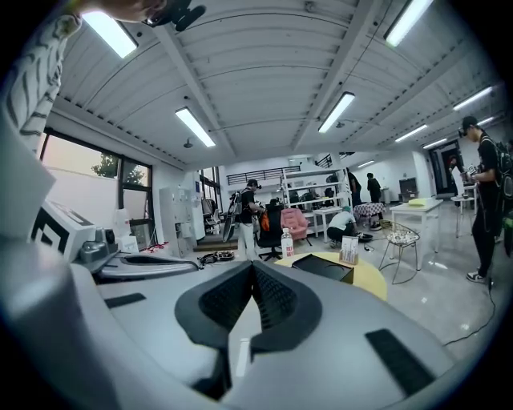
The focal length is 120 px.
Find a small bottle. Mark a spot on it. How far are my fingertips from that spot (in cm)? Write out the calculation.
Where the fingertips would meet: pixel (248, 259), depth ≈ 10.7 cm
Small bottle: pixel (287, 243), depth ≈ 63.3 cm
Ahead = object depth - fingertip depth = 63.3 - 10.7 = 52.6 cm
Right of the fingertips ≈ 17.7 cm
Down from the fingertips ≈ 17.3 cm
Distance = √(ahead² + right² + down²) = √(52.6² + 17.7² + 17.3²) = 58.1 cm
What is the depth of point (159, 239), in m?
2.592
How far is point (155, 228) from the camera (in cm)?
258.6
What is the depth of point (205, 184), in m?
5.044
